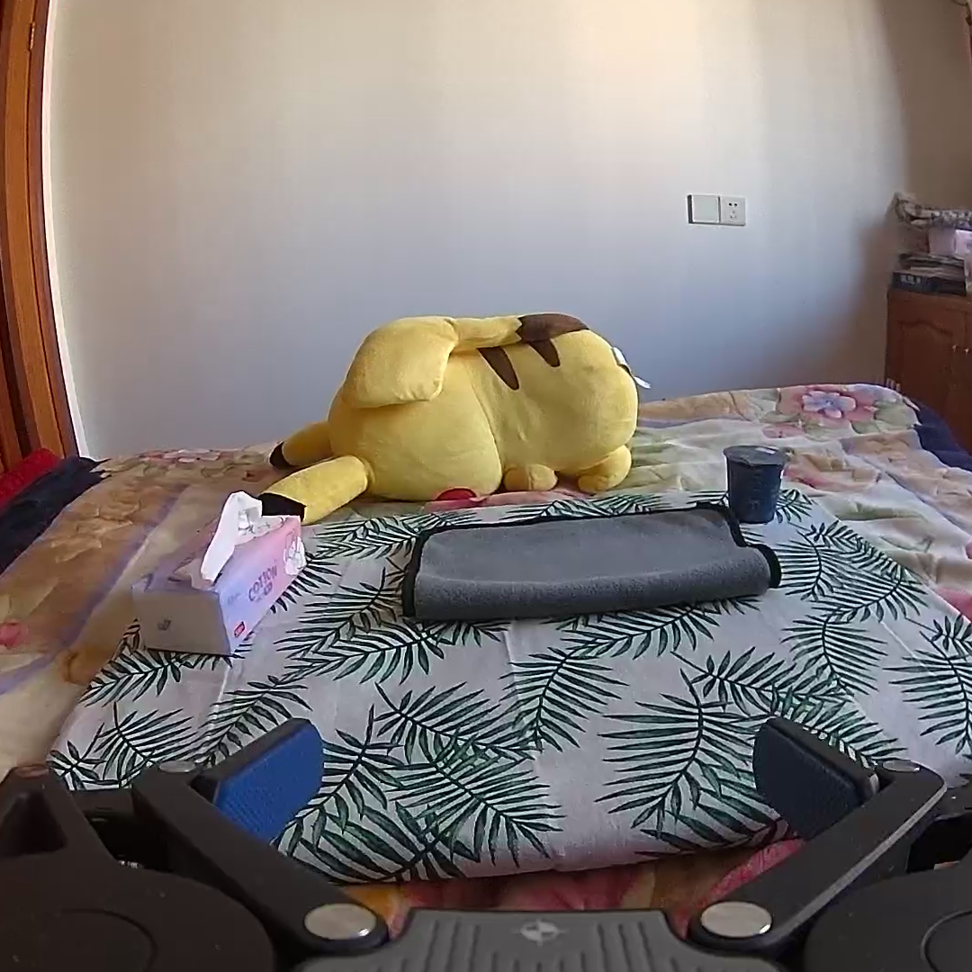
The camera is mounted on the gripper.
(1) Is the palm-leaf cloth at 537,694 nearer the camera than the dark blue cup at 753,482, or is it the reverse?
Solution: The palm-leaf cloth.
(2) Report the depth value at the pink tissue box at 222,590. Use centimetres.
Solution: 43.9cm.
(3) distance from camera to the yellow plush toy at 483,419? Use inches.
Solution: 30.6in.
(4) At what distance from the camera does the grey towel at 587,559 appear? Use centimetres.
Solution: 56.0cm.
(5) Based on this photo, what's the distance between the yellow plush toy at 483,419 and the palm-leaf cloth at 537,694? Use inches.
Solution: 17.8in.
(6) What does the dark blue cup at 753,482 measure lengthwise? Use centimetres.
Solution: 7.9cm.
